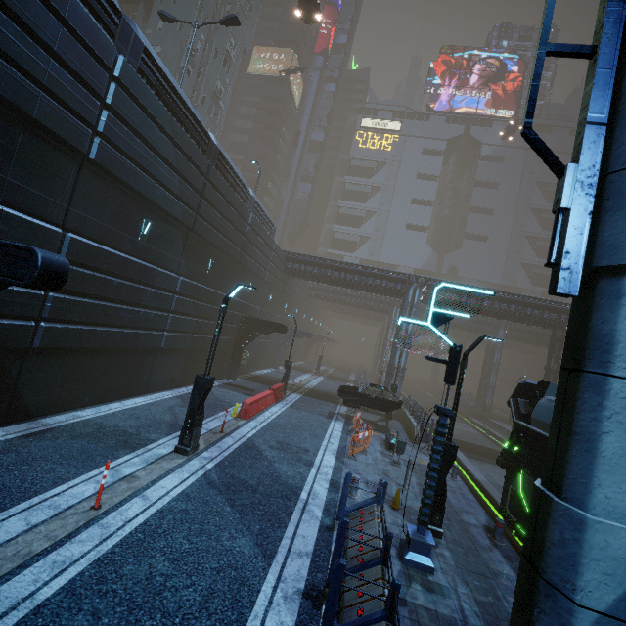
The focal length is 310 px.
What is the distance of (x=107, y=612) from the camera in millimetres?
4504

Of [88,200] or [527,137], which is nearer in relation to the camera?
[527,137]

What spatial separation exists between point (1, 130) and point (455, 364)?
40.6ft

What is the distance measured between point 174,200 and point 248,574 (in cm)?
1358

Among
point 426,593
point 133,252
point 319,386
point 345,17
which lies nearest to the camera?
point 426,593

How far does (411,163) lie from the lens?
234ft

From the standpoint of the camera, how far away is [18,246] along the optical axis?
5527 mm

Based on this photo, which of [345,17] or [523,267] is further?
[345,17]

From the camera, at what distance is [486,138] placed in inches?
2726

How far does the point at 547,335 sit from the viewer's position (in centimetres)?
4016

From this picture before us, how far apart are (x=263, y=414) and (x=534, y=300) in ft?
82.1

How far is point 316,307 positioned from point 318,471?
148 ft

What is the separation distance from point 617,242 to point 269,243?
81.7ft

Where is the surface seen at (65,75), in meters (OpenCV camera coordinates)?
(-6.73, -6.44, 8.49)

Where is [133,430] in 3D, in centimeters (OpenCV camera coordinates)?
(-615, 404, 1073)

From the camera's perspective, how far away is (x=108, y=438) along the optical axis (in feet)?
32.0

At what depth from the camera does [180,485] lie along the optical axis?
319 inches

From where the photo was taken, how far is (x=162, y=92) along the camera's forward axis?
1244cm

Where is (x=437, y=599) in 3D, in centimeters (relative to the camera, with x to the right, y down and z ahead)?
(249, 571, 625)

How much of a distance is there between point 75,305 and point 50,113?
5471 mm

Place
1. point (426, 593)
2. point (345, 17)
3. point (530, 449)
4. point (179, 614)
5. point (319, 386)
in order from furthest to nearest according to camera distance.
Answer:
point (345, 17)
point (319, 386)
point (530, 449)
point (426, 593)
point (179, 614)

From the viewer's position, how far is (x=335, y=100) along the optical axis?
73.8 meters

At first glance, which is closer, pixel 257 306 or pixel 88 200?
pixel 88 200
